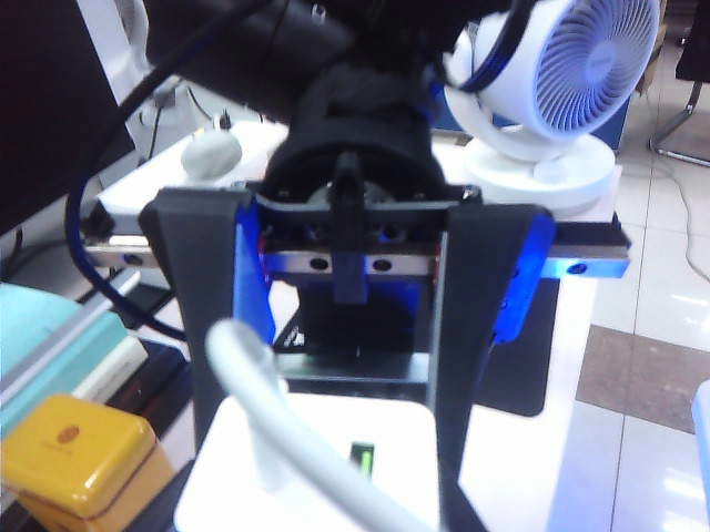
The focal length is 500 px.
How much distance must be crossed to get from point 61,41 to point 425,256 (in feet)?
1.371

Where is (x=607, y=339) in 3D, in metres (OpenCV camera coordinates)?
(0.679, 0.203, 1.415)

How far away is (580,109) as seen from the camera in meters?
0.564

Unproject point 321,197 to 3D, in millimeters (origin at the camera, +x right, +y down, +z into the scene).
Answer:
(-14, -22, 162)

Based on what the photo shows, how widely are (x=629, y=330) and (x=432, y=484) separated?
5.084 feet

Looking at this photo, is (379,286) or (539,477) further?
(539,477)

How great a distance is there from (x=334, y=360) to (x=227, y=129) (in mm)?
556

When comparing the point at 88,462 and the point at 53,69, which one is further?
the point at 53,69

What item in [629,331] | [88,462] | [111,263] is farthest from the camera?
[629,331]

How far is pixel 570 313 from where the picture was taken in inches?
20.76

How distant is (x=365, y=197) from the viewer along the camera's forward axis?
0.161 metres

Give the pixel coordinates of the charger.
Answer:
(333, 456)

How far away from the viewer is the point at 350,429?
0.095m

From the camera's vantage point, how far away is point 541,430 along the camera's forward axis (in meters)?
0.426

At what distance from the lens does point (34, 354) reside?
1.327 feet

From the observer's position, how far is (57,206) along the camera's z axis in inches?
23.33

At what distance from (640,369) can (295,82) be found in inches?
55.23

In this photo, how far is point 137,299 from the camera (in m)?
0.601
